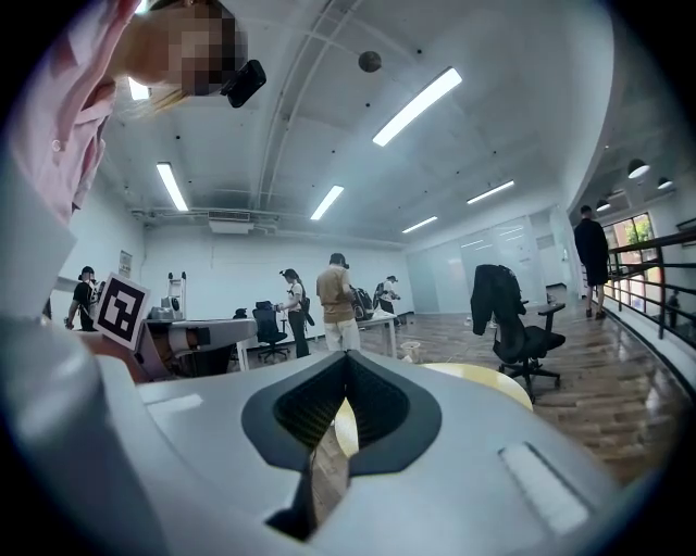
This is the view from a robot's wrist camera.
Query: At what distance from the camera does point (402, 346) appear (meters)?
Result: I'd say 2.208 meters.
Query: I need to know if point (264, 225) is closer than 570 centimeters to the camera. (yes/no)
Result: Yes
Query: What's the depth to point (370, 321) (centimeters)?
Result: Around 191.6 centimeters.
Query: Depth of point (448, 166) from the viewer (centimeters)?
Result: 294.8 centimeters or so.
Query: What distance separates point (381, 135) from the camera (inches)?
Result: Approximately 59.0 inches.
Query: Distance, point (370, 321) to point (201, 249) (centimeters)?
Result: Around 410.2 centimeters, point to point.
